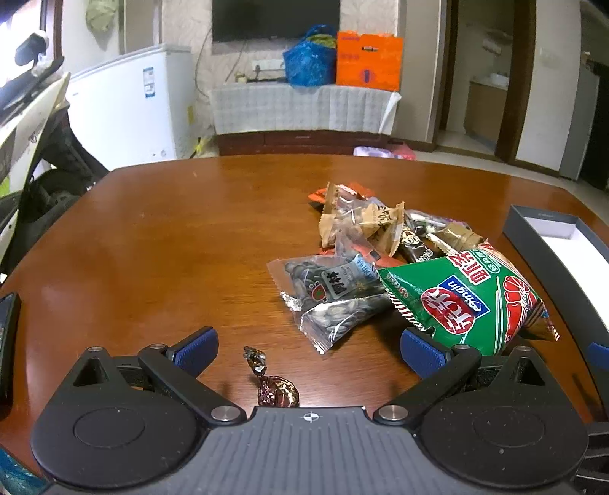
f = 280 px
Tell me how far it is between the brown table @ (152,246) and the green shrimp-chip bag @ (464,301).
1. 120cm 2. 32cm 3. 16cm 4. 62cm
2
What is the depth separation between the foil-wrapped candy @ (276,390) and point (82,252), the farther of the two?
1. 13cm 2. 22cm
1
What's the spatial distance between point (381,372) and the foil-wrapped candy @ (276,390)?
1. 4cm 2. 2cm 3. 15cm 4. 8cm
4
Q: distance between the white freezer @ (129,107) and point (82,252)?
1. 122cm 2. 172cm
2
How far into the scene is point (154,148), counting from the camera?
1. 38cm 2. 19cm 3. 159cm 4. 78cm
3
Tell me how far into the scene point (211,117) sits, measured from the camera.
1. 925cm 2. 437cm 3. 207cm
3
What's the z-distance of the green shrimp-chip bag @ (464,301) from the camera?
1. 15cm 2. 22cm 3. 7cm 4. 10cm
1
